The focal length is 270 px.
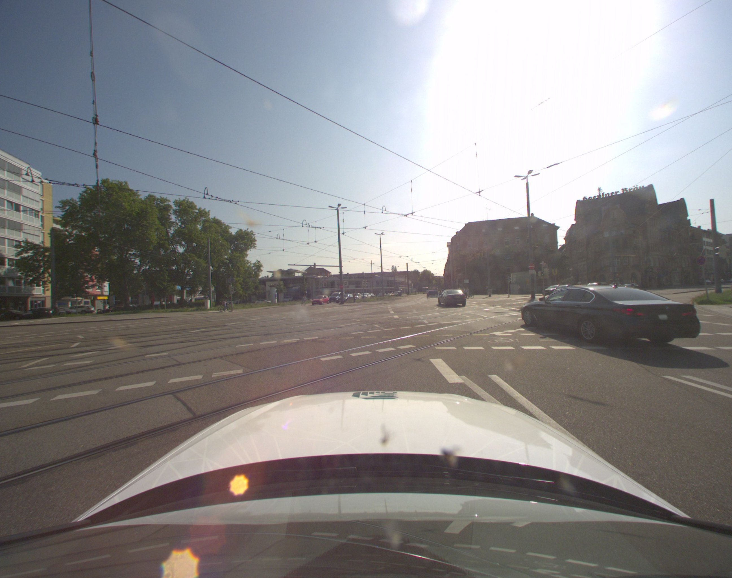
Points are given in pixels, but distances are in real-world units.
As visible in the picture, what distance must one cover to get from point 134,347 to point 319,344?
637cm

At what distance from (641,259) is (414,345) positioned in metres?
86.1

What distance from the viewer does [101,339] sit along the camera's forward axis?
11.7 m

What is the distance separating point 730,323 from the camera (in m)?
9.55

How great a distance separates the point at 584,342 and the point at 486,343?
8.16ft

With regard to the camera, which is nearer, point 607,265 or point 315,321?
point 315,321

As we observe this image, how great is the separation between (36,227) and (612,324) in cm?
6944

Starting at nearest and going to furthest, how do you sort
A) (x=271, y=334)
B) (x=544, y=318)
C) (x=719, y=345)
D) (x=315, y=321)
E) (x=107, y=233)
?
(x=719, y=345) → (x=544, y=318) → (x=271, y=334) → (x=315, y=321) → (x=107, y=233)

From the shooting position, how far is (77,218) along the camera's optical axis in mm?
41810

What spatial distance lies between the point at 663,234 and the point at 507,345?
105m

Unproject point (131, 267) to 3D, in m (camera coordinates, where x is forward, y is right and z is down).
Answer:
(49.14, -43.07, -3.43)

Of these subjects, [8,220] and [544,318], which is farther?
[8,220]

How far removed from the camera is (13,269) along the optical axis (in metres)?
39.2

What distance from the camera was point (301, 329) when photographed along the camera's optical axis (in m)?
12.0

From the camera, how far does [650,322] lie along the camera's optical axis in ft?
19.1

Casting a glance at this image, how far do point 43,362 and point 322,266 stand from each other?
32413mm

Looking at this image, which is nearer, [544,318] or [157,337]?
[544,318]

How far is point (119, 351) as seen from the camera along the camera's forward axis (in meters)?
8.50

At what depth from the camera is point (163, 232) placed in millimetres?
46420

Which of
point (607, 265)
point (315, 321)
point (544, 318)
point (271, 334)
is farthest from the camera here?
point (607, 265)

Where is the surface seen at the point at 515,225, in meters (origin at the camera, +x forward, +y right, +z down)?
(71.43, 37.76, -15.91)

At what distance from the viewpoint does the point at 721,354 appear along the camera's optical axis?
567 cm

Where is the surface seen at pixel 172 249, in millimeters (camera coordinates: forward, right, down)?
(50279, -36430, -6855)
